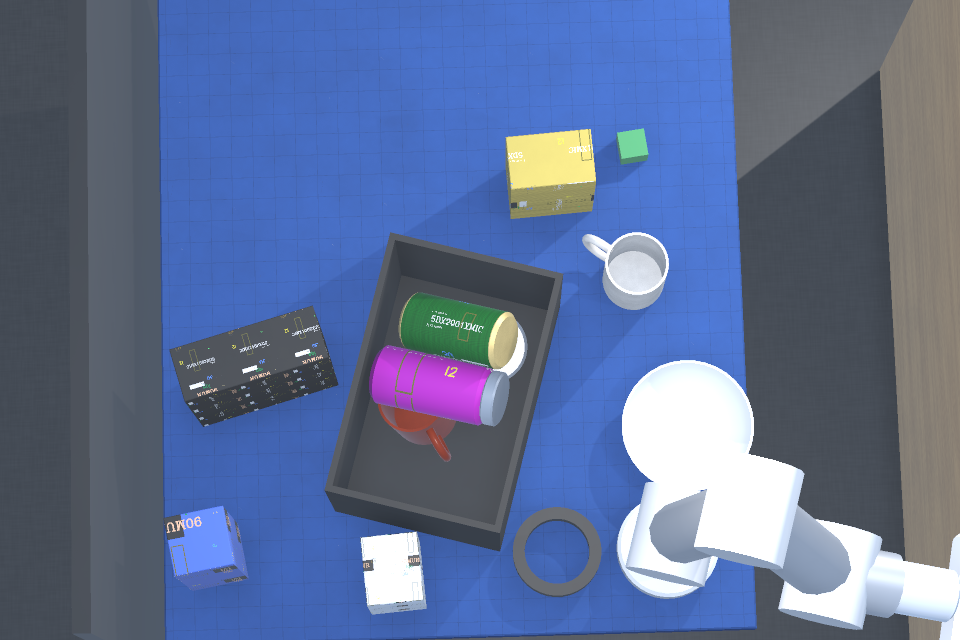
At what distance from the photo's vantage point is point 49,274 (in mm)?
4502

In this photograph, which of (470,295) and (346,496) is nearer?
(346,496)

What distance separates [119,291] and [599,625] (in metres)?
0.681

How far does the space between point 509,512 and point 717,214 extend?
0.437m

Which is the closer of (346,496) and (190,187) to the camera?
(346,496)

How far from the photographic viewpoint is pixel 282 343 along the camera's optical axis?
339.9cm

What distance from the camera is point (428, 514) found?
336.0 cm

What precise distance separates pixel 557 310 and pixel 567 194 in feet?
0.445

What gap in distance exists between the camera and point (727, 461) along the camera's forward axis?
118.43 inches

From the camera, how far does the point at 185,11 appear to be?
145.10 inches

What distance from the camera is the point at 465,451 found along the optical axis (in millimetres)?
3589

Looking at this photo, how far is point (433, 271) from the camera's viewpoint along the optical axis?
3.548 metres

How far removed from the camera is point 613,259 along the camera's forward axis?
11.895 feet

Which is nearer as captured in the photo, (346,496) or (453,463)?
(346,496)

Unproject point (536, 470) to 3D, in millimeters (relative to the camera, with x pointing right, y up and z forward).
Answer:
(67, -178, 3588)

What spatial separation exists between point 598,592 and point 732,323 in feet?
1.175

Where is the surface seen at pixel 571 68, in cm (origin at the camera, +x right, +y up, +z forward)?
(11.0, 30.4, 367.0)

